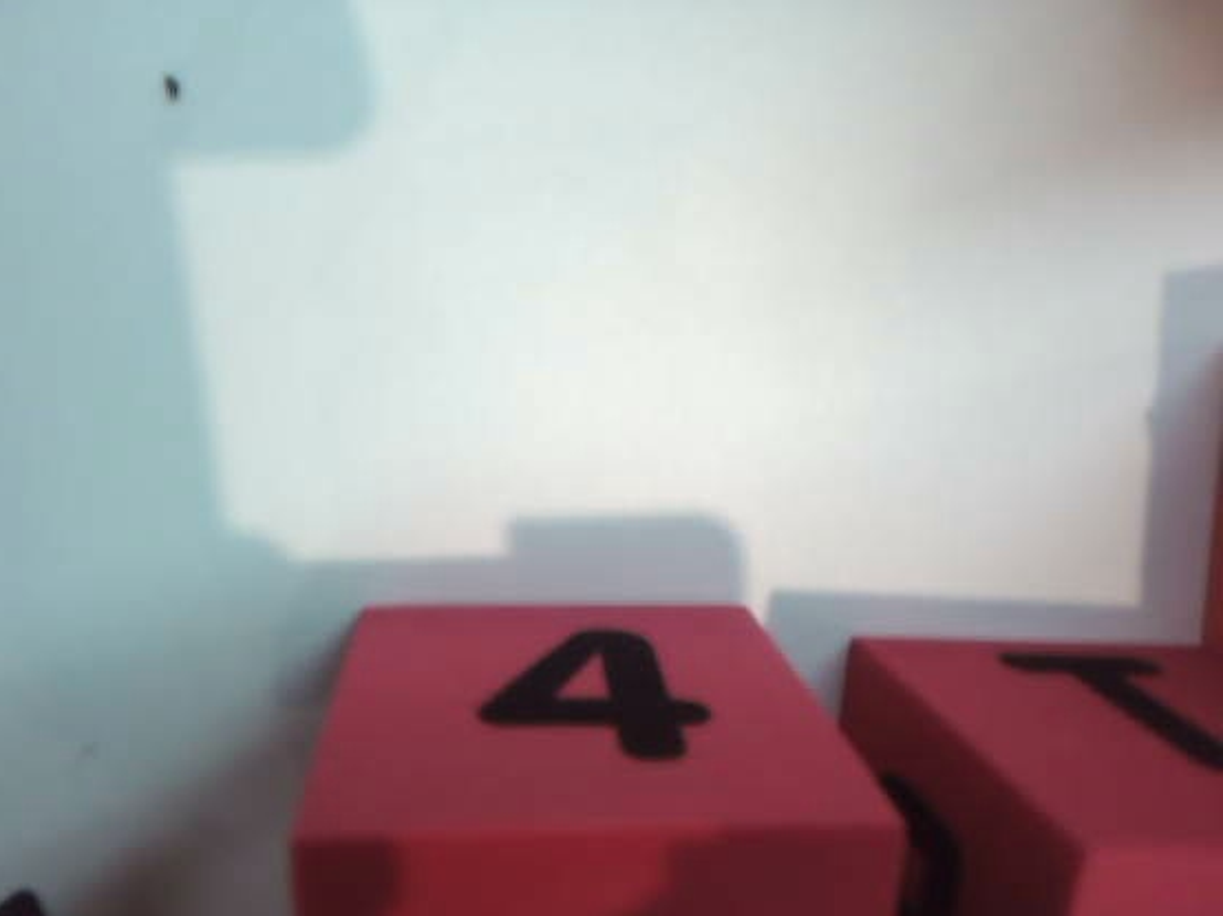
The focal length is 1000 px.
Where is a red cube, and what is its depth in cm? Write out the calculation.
Location: (592, 833)
Edge pixels: (296, 833), (899, 833)
Apparent size = 899 - 296 = 603 px
Actual size ≈ 4.9 cm
Distance from the camera = focal length · actual size / apparent size = 1000 · 4.9 / 603 = 8.1 cm
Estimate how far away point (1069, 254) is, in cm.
12.5
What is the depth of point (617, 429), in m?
0.125
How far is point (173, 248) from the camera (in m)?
0.114
